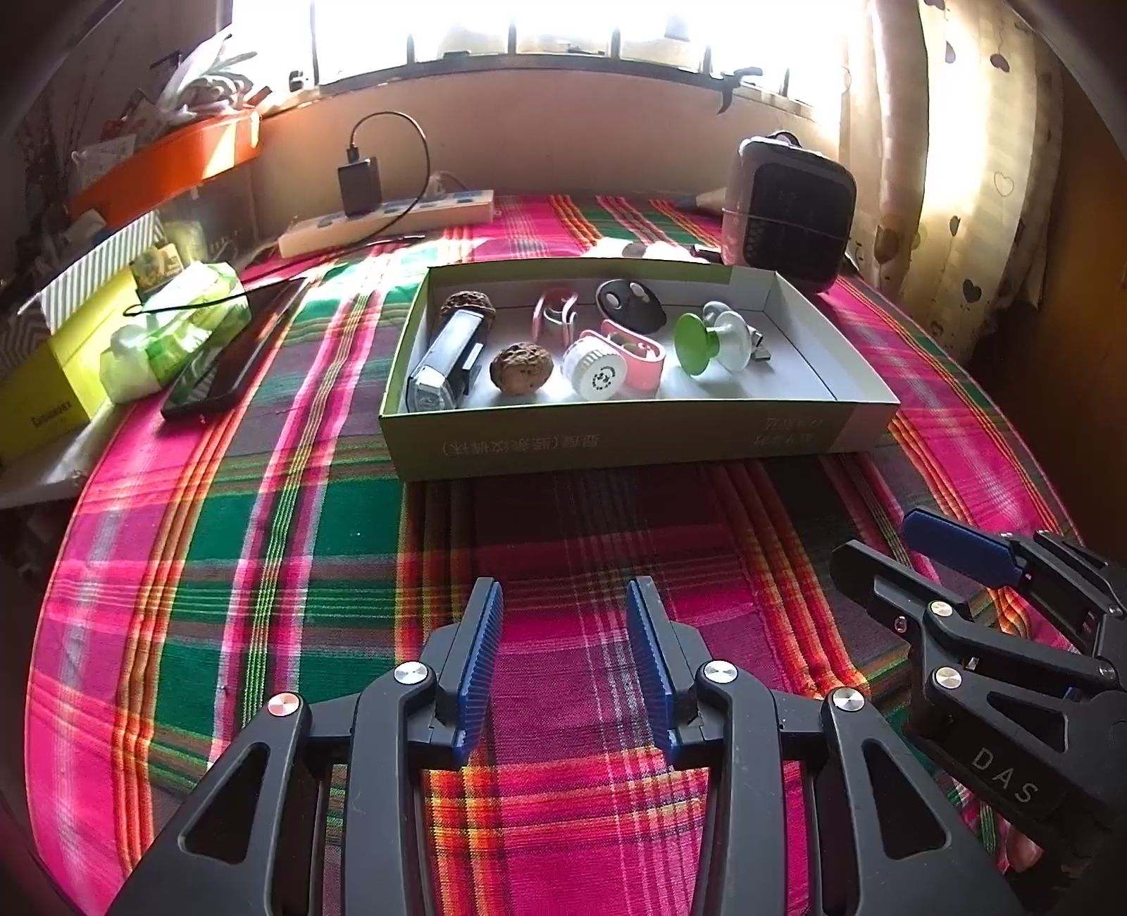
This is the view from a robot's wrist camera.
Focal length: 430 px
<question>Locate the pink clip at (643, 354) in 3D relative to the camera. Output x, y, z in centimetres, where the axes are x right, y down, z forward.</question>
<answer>[4.1, -6.3, 21.3]</answer>
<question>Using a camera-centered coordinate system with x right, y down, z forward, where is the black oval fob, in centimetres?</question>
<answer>[3.8, -10.2, 23.7]</answer>
